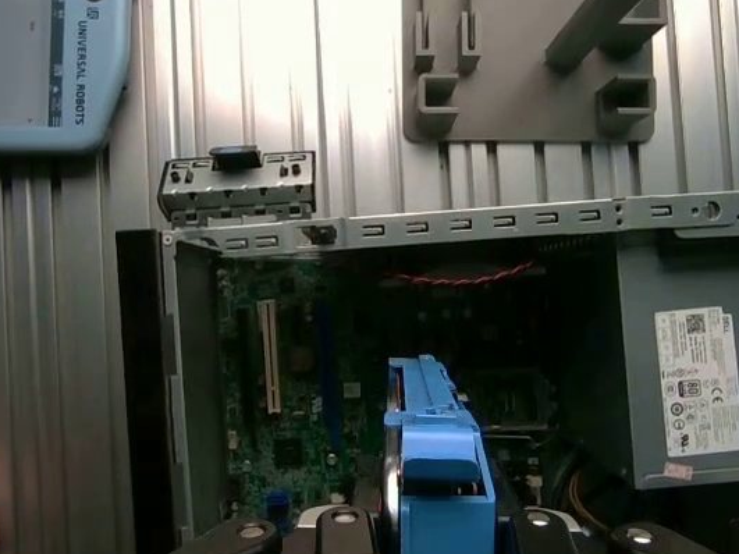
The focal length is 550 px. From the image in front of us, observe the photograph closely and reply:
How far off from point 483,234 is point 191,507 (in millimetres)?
202

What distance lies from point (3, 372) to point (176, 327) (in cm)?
26.4

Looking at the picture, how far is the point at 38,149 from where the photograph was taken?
419 millimetres

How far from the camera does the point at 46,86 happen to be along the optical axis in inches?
16.52

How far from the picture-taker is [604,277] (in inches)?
12.14

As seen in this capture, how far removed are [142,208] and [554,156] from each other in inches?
13.36

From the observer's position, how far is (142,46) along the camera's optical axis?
0.45m

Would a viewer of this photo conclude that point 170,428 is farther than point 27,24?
No

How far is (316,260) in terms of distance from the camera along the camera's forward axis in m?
0.43

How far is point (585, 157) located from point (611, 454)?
0.801 feet

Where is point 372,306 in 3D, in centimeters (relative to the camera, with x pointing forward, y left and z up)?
(42.9, -0.2, -2.3)

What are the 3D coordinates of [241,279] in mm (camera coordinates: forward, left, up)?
(430, 99, -2)

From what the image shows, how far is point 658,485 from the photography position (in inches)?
11.35

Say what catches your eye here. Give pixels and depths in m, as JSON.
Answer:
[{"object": "power supply", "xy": [695, 373], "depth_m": 0.289}, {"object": "blue bracket", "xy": [432, 458], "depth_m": 0.118}]

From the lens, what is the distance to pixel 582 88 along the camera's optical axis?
17.47 inches

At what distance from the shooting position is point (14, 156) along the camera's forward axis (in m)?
0.44

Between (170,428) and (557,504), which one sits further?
(557,504)
